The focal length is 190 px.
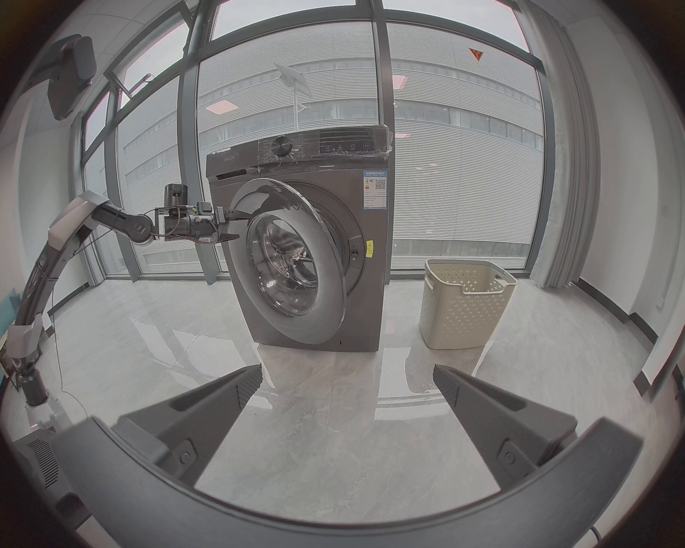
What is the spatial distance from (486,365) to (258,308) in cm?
97.1

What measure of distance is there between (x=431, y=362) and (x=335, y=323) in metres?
0.55

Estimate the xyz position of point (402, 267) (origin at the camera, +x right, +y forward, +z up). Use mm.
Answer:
(456, 1389, 50)

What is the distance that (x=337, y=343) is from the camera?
29.67 inches

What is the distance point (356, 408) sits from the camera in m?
0.55

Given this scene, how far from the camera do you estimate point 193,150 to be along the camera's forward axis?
1031 millimetres

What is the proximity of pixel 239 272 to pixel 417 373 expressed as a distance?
0.78 meters

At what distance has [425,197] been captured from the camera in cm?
114.5

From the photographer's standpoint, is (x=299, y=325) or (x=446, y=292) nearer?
(x=299, y=325)

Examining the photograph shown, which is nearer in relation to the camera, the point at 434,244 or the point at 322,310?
the point at 322,310

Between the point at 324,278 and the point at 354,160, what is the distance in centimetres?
33.1

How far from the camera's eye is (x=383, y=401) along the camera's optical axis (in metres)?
0.57

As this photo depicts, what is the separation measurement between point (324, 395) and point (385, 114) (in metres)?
1.42

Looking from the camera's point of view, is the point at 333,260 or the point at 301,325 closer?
the point at 333,260

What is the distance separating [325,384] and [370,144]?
2.648ft

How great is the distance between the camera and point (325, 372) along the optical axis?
69.3 centimetres

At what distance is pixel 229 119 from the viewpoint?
0.98 meters

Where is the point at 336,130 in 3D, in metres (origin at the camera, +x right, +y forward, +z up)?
(-0.019, 0.427, 0.387)

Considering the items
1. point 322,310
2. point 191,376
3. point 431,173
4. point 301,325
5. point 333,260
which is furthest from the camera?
point 431,173

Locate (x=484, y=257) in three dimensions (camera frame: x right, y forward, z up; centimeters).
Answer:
(119.3, 133.9, 13.9)

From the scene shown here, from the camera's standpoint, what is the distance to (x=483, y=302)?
0.61m

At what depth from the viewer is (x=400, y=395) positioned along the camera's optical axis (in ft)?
1.90

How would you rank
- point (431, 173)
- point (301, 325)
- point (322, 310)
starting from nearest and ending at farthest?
point (322, 310)
point (301, 325)
point (431, 173)
